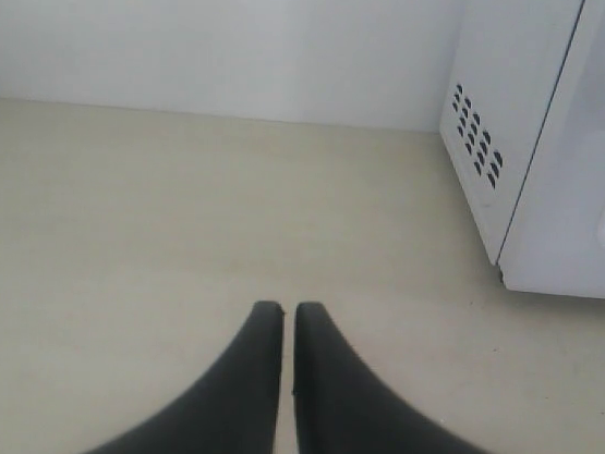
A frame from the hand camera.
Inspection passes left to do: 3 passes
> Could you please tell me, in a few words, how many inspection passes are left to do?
3 passes
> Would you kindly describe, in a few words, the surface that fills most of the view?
A plain beige surface
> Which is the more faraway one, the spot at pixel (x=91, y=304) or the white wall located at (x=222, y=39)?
The white wall located at (x=222, y=39).
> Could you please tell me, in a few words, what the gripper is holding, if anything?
Nothing
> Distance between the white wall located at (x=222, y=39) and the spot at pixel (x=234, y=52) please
Around 20 mm.
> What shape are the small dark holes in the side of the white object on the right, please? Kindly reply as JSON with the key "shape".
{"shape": "oval"}
